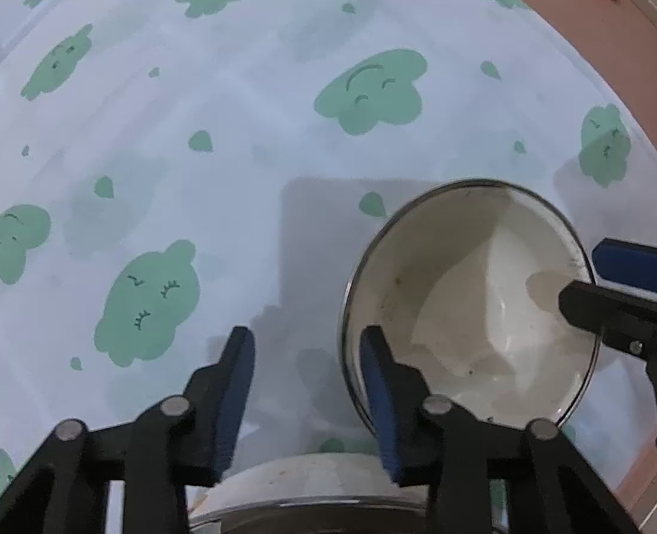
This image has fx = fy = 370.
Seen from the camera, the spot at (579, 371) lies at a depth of 117 millimeters.
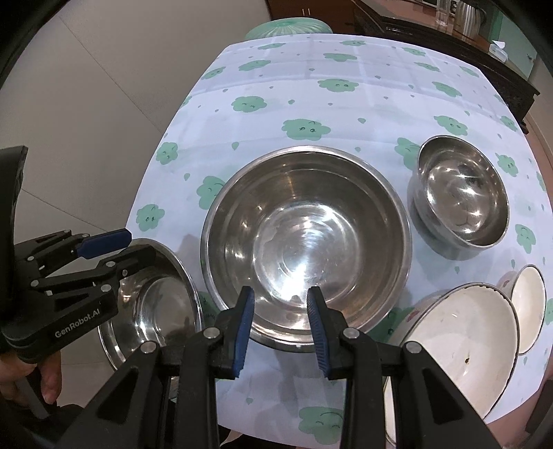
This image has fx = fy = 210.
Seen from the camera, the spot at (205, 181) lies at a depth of 276 millimeters.
